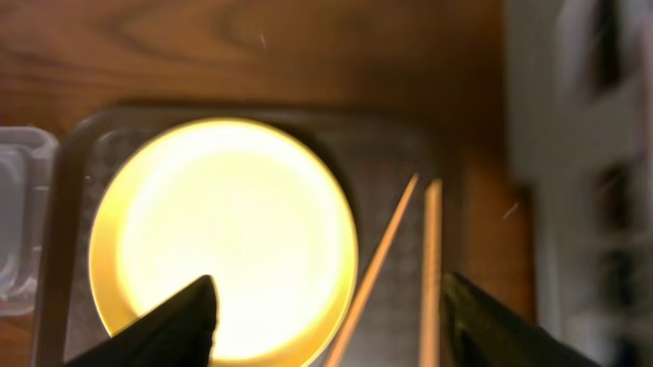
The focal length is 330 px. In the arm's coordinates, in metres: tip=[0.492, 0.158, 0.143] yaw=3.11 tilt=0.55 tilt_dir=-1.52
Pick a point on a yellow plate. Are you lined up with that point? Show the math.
Yellow plate: at (225, 208)
Spot straight below the gripper: (334, 255)
Gap right in the picture ≈ -0.080 m
Gap up in the picture ≈ 0.032 m
Picture right, in the arm's axes = (cos(yaw), sin(yaw)) = (cos(3.11), sin(3.11)) = (-1.000, 0.032)
Picture up, in the arm's axes = (-sin(yaw), cos(yaw)) = (-0.032, -1.000)
Move = gap right * picture right + gap up * picture up = -0.080 * (-1.000, 0.032) + 0.032 * (-0.032, -1.000) = (0.079, -0.035) m
Target = tip + move = (0.492, 0.158) + (0.079, -0.035) = (0.571, 0.123) m
Length of the move = sqrt(0.079^2 + (-0.035)^2) = 0.086 m
Lined up (within 0.02 m)? 0.086 >= 0.02, so no
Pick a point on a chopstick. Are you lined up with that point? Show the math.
Chopstick: at (359, 300)
Spot straight below the gripper: (334, 255)
Gap right in the picture ≈ 0.018 m
Gap up in the picture ≈ -0.032 m
Picture right, in the arm's axes = (cos(yaw), sin(yaw)) = (cos(3.11), sin(3.11)) = (-1.000, 0.032)
Picture up, in the arm's axes = (-sin(yaw), cos(yaw)) = (-0.032, -1.000)
Move = gap right * picture right + gap up * picture up = 0.018 * (-1.000, 0.032) + (-0.032) * (-0.032, -1.000) = (-0.017, 0.033) m
Target = tip + move = (0.492, 0.158) + (-0.017, 0.033) = (0.475, 0.191) m
Length of the move = sqrt((-0.017)^2 + 0.033^2) = 0.037 m
Lined up (within 0.02 m)? 0.037 >= 0.02, so no
